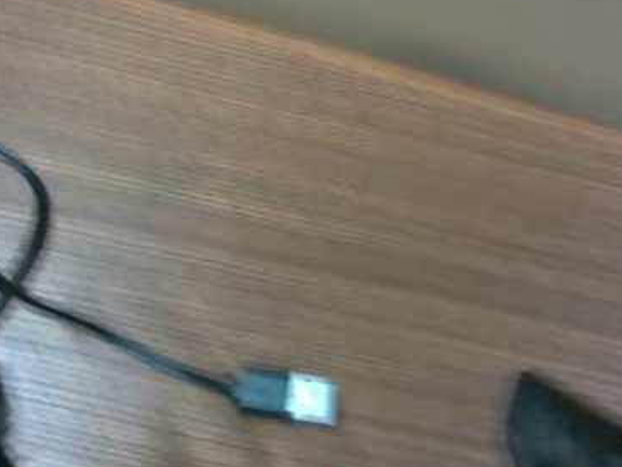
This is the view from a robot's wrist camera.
From fingertips to the plug at (288, 394), what's the distance? around 8.1 cm
